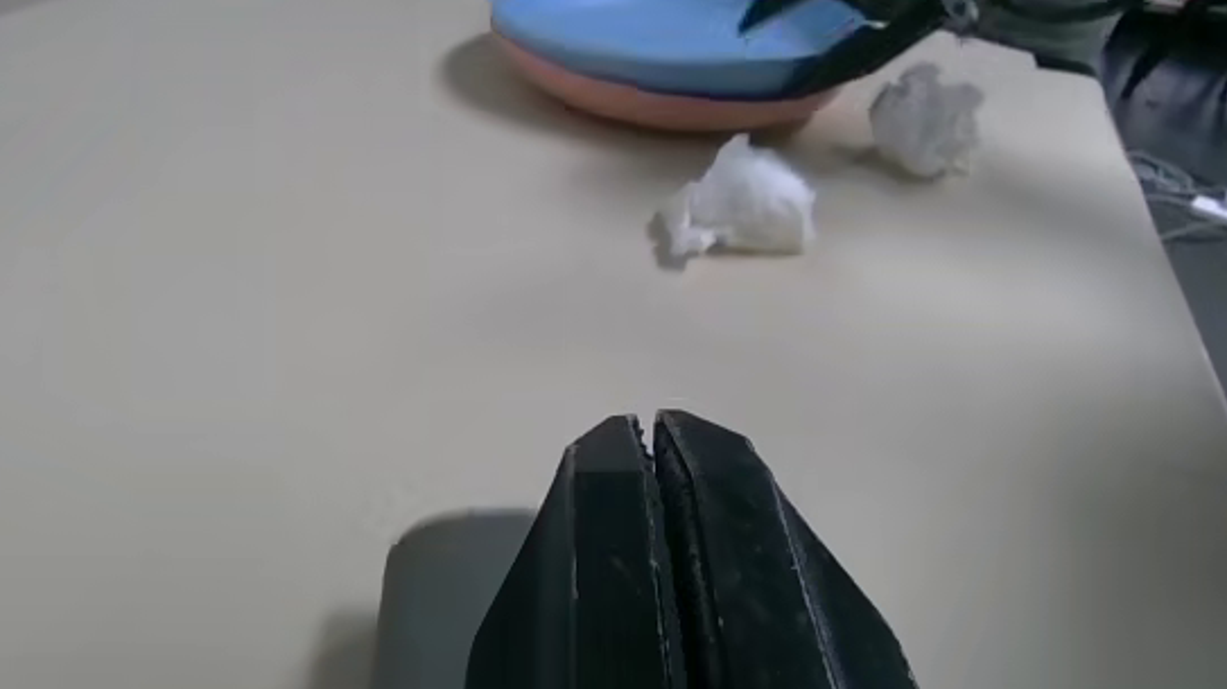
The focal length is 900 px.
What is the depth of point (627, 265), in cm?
32.1
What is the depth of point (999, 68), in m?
0.57
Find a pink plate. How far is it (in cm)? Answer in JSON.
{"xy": [633, 105], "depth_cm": 40.0}
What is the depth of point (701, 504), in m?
0.07
